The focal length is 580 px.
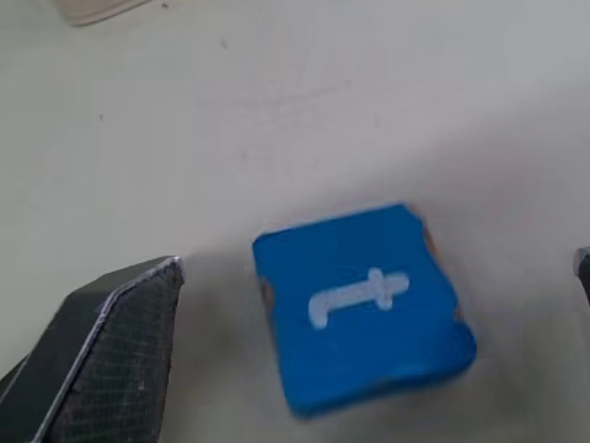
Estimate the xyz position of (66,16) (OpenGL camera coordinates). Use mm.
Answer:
(-55, 49, -143)

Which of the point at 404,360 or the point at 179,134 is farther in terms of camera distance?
the point at 179,134

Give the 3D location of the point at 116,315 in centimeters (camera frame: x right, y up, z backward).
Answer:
(-2.2, -1.2, -7.3)

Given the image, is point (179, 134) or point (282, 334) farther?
point (179, 134)

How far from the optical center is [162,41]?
138mm

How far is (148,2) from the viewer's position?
5.69 inches

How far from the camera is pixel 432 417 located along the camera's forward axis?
0.091 metres

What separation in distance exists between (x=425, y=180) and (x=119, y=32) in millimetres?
81

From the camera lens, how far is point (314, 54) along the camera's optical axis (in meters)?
0.135

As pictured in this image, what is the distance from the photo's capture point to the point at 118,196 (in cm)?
11.6

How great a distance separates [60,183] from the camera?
119 millimetres

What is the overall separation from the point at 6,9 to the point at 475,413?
0.463 ft

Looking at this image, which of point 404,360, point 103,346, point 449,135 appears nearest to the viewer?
point 103,346

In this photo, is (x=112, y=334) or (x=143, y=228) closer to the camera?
(x=112, y=334)

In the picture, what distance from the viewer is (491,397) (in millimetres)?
92

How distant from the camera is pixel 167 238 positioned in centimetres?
11.1

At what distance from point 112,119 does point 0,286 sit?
0.042 meters

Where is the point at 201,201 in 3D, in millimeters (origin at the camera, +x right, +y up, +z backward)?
(-18, 4, -115)

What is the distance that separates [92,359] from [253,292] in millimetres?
42

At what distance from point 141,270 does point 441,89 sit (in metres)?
0.079

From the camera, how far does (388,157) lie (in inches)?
4.71

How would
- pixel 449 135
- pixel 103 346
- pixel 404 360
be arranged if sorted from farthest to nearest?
pixel 449 135 → pixel 404 360 → pixel 103 346

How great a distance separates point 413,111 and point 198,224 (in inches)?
2.08
